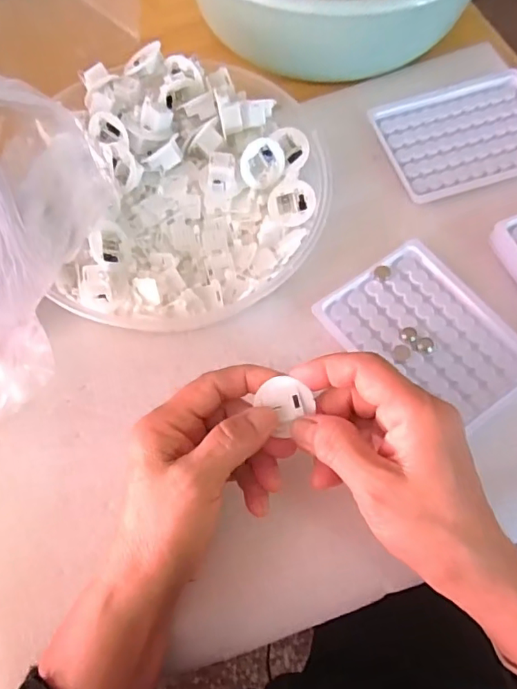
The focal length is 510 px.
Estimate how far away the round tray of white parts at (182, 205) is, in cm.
36.1
